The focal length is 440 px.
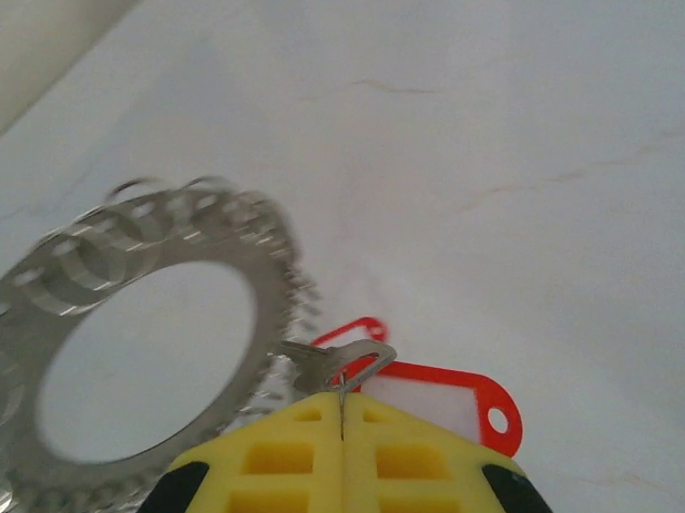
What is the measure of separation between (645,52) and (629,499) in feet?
0.893

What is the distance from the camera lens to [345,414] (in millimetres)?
79

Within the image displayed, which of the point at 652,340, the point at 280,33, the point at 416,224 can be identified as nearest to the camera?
the point at 652,340

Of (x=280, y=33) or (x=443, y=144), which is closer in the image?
(x=443, y=144)

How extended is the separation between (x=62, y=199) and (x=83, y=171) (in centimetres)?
3.6

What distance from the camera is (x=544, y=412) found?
0.215 meters

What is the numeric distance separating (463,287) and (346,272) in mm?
75

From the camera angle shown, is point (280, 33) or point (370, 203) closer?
point (370, 203)

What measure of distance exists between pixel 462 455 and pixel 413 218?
0.232m

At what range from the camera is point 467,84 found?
32.6 centimetres

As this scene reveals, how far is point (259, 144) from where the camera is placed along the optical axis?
14.52 inches

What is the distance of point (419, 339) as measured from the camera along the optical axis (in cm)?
25.1

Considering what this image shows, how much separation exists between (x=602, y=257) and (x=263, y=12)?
41.2 cm

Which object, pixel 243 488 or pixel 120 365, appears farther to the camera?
pixel 120 365

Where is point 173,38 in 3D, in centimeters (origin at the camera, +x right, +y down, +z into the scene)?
(-19.6, -25.4, 50.1)

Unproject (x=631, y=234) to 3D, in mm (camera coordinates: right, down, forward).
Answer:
(159, -12, 240)

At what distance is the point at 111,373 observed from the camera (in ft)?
1.015

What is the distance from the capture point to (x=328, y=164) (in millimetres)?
334

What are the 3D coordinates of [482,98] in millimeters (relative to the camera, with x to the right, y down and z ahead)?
(102, -115, 316)

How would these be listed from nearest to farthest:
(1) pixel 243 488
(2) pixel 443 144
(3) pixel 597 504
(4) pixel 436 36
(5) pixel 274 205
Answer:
(1) pixel 243 488 → (3) pixel 597 504 → (2) pixel 443 144 → (5) pixel 274 205 → (4) pixel 436 36

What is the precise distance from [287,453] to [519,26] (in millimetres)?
368

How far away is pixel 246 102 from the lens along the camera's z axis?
40.1 centimetres

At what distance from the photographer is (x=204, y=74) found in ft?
1.459
